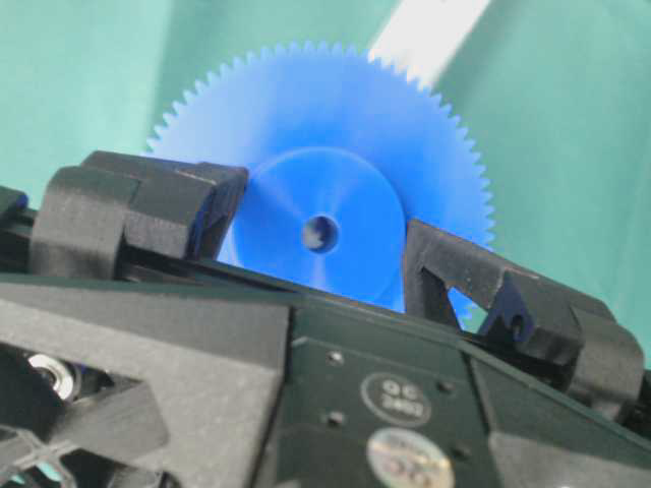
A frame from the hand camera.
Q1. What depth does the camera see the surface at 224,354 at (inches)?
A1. 3.5

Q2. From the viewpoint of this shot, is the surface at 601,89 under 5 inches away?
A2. no

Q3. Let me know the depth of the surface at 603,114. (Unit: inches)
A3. 11.1

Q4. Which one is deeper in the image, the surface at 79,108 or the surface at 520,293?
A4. surface at 79,108

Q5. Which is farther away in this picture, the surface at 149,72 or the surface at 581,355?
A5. surface at 149,72

